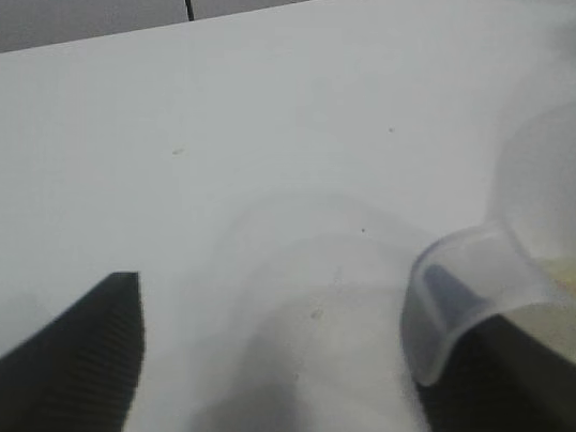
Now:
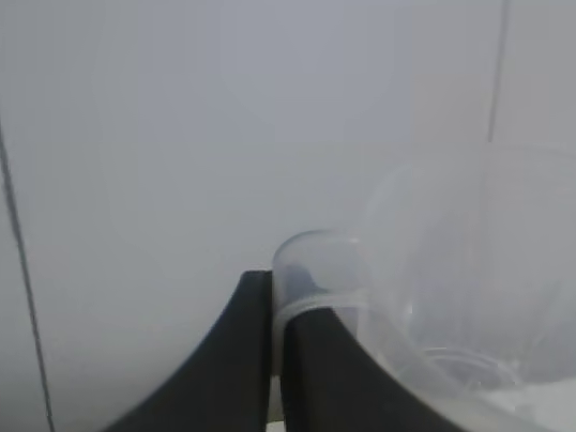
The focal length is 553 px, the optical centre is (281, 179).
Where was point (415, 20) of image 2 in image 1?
out of view
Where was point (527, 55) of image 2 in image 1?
out of view
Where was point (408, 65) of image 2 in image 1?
out of view
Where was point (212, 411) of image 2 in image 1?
on the gripper
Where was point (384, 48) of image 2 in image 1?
out of view
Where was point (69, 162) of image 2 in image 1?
out of view
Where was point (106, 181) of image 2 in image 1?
out of view
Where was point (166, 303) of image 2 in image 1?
out of view
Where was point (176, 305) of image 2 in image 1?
out of view
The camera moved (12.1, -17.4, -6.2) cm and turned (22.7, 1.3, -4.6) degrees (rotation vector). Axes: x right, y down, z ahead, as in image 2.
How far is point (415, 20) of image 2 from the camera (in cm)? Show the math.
Same point in image 1: out of view, so can't triangulate
Depth ≈ 45.3 cm
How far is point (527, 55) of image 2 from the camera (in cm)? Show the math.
Same point in image 1: out of view, so can't triangulate
Depth ≈ 48.7 cm
